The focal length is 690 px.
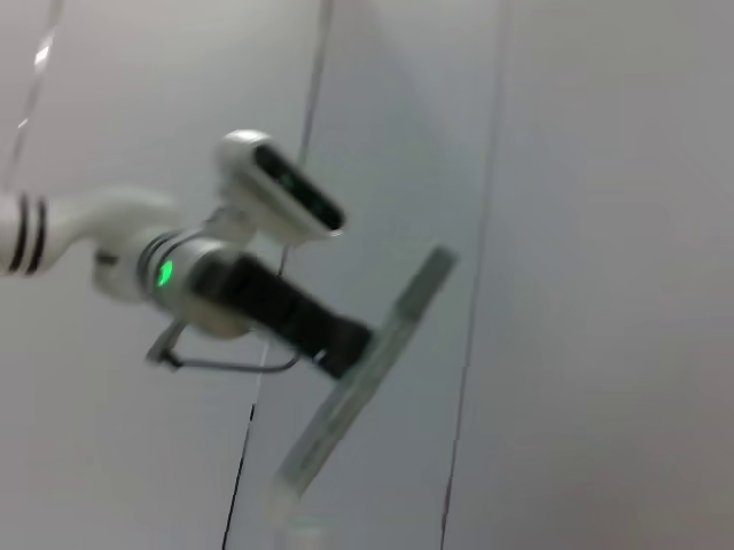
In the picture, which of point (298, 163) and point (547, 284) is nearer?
point (547, 284)

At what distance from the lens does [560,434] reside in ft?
2.231

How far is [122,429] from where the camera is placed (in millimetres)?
935

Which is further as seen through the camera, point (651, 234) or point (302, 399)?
point (302, 399)

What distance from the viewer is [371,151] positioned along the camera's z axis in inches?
40.11

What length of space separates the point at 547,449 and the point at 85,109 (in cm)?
72.9

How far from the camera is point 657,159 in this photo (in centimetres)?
68.1

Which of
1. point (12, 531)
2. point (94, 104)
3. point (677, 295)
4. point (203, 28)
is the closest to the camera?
point (677, 295)

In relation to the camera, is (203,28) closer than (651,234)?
No

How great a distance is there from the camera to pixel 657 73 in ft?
2.318

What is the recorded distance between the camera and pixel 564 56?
0.800 m

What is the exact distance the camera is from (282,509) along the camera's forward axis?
95.0cm

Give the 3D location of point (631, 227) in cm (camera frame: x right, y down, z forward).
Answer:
(25.1, -4.8, 68.4)

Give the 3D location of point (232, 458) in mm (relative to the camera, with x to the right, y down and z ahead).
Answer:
(-211, 270, 1033)

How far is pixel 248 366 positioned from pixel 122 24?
522 millimetres

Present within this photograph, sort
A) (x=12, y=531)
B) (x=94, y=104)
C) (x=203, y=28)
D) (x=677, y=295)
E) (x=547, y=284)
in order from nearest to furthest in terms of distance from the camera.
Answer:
(x=677, y=295), (x=547, y=284), (x=12, y=531), (x=94, y=104), (x=203, y=28)

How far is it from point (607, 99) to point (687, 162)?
12.5cm

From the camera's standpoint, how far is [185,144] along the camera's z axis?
1.022m

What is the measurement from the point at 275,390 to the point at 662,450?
1.918 ft

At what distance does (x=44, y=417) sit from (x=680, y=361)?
2.416 feet

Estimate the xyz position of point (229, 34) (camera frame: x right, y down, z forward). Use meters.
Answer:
(-0.225, -0.376, 1.088)

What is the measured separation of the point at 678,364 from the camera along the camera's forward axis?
0.616 metres

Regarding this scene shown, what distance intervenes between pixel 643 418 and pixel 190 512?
25.65 inches
